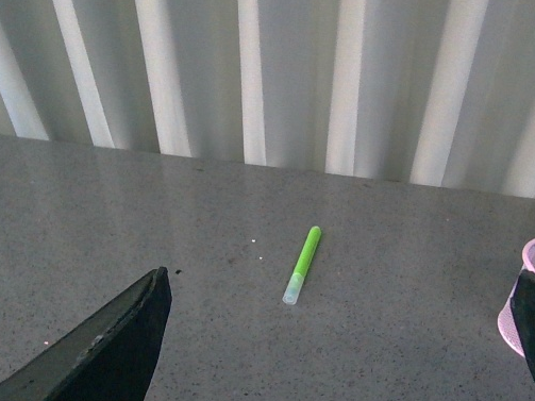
Query: the green marker less than 9 in from the end effector fingertips
(Y/N)
Result: N
